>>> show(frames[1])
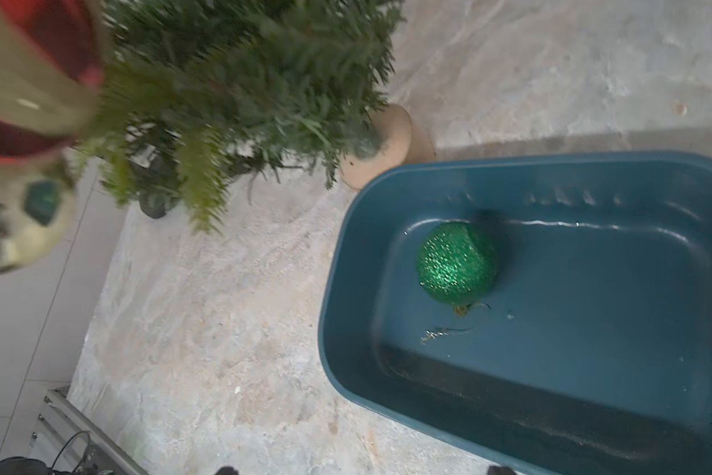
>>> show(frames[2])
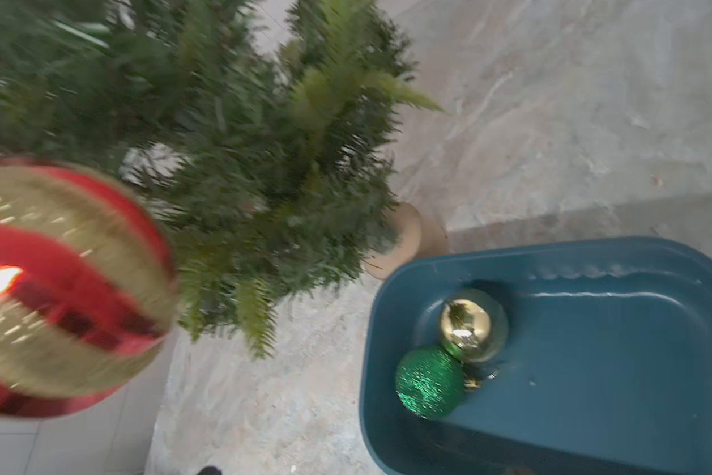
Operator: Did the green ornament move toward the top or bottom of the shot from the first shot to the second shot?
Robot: bottom
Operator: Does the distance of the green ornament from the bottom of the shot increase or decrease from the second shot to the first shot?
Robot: increase
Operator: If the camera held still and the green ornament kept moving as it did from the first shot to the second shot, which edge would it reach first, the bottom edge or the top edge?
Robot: the bottom edge
